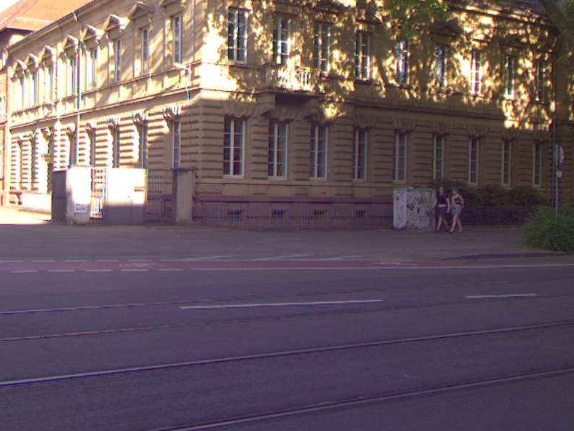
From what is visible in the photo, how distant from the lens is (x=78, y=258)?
45.8 feet

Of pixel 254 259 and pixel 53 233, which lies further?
pixel 53 233

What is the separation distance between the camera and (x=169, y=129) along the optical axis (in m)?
29.3

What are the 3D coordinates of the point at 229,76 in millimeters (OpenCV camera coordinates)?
(-2275, -5234, 27957)

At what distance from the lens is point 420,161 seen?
1391 inches

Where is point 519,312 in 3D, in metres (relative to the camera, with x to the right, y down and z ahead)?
(2.75, 1.13, 9.58)

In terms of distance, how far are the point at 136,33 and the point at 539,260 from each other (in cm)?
2018

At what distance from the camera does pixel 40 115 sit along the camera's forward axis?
130 ft

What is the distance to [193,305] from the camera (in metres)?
9.03

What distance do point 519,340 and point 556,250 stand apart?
14.4m

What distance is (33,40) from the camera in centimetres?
4122

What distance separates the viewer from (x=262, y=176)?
29.1 m

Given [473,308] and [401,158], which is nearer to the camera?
[473,308]

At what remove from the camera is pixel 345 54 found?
3163 centimetres

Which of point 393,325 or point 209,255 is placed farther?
point 209,255

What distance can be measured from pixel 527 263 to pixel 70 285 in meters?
10.3

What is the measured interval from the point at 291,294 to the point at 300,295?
16 cm

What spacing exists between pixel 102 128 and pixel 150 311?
87.4 ft

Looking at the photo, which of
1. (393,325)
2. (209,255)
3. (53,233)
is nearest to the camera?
(393,325)

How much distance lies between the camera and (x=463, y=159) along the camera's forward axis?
3767 cm

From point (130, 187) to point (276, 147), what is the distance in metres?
7.18

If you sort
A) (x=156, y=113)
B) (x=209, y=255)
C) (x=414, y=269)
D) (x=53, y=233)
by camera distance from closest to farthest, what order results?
1. (x=414, y=269)
2. (x=209, y=255)
3. (x=53, y=233)
4. (x=156, y=113)

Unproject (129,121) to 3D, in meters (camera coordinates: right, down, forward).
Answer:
(-6.99, -3.99, 31.27)
